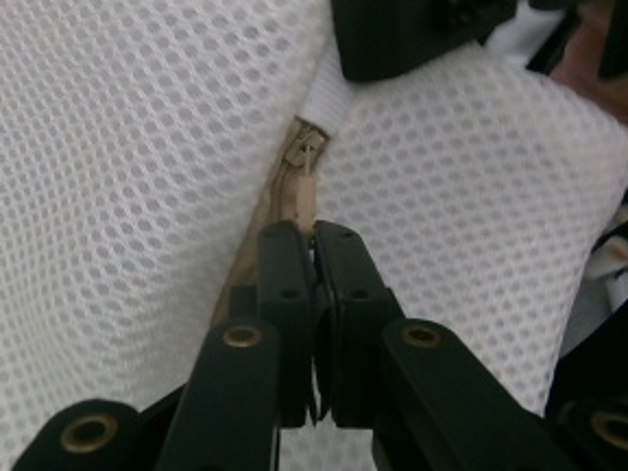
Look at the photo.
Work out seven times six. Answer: 42
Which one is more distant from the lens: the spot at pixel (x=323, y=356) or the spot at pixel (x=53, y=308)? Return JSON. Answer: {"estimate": "spot at pixel (x=53, y=308)"}
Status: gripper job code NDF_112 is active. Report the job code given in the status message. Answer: NDF_112
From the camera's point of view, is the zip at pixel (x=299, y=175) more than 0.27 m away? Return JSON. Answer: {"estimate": false}
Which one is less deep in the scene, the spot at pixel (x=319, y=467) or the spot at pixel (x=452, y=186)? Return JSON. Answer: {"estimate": "spot at pixel (x=319, y=467)"}
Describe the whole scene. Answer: A black gripper is holding the beige pull tab of a zip on white mesh fabric. The mesh fills most of the view, and some dark and blurry items are visible along the right side.
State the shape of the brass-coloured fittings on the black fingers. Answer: Round, like rings
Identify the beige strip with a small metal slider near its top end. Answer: It is a zip.
